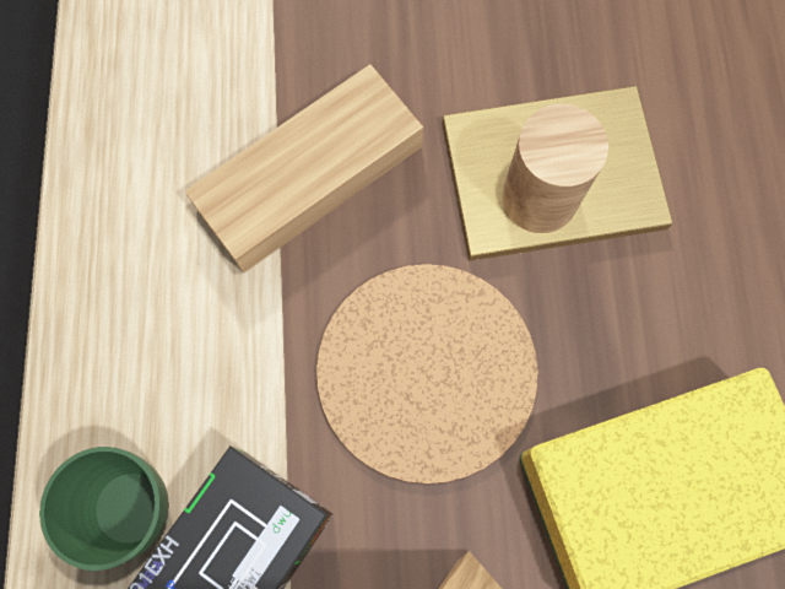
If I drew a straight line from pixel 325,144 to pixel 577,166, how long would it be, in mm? Around 121 mm.
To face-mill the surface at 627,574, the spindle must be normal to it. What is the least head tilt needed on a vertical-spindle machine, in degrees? Around 0 degrees.
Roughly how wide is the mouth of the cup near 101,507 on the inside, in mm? Around 44 mm.
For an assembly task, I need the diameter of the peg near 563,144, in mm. Around 37 mm.
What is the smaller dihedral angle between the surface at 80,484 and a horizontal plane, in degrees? Around 78 degrees.
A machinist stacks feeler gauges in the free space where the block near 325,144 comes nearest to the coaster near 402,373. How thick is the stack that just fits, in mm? Around 40 mm.
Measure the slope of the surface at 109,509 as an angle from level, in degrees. Around 0 degrees.
